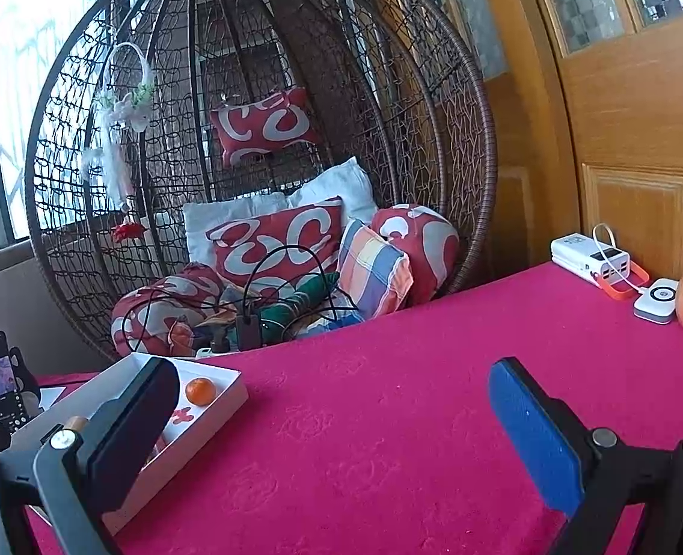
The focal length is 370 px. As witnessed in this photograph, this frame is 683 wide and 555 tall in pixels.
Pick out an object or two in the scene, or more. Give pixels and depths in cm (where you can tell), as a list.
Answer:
- white charger puck [658, 300]
- wicker hanging chair [265, 157]: 114.2 cm
- power bank [591, 259]: 46.7 cm
- tray [223, 409]: 40.5 cm

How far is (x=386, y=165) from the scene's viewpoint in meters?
1.011

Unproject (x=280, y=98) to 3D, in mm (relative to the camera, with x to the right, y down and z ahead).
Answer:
(-180, -526, 997)

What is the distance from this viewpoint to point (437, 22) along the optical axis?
0.571m

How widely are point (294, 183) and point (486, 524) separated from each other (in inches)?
43.20

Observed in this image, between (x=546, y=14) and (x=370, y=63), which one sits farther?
(x=370, y=63)

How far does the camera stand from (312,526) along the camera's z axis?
252 mm

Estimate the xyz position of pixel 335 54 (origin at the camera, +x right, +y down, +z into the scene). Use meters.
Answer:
(-0.016, -0.658, 0.957)

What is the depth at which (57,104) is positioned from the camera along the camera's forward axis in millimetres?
588

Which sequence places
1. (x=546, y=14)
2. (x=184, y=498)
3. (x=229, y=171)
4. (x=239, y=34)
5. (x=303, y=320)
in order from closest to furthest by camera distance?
(x=184, y=498)
(x=546, y=14)
(x=303, y=320)
(x=239, y=34)
(x=229, y=171)

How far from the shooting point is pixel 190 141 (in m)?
1.036

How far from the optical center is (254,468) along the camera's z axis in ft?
1.085

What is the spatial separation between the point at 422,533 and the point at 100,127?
0.909 meters

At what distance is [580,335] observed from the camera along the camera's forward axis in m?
0.381

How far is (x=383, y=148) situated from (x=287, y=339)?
24.75 inches

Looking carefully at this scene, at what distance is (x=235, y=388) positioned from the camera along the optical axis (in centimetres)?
42.6

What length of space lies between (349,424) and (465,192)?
1.721 feet

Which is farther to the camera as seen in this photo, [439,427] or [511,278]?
[511,278]
